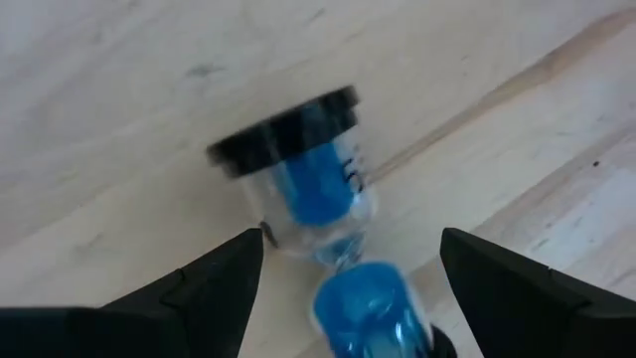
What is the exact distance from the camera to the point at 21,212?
102 mm

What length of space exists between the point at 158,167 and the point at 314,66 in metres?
0.065

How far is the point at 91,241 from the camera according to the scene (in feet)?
0.351

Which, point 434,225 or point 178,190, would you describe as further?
point 434,225

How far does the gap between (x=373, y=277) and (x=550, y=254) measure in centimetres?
9.6

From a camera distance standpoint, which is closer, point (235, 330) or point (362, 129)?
point (235, 330)

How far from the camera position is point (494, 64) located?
0.428 feet

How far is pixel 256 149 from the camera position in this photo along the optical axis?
0.255 feet

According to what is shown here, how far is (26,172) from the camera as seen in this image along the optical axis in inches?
3.96

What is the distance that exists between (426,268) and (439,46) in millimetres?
90

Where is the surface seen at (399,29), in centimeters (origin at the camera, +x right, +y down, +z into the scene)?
(3.0, -5.8, 12.0)

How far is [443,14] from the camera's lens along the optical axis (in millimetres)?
123

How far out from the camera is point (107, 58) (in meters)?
0.101

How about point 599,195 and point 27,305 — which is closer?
point 27,305

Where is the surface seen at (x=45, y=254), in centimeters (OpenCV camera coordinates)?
(-9.0, 2.3, 10.5)

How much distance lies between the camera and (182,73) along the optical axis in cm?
10.6

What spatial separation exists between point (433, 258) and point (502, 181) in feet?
0.146
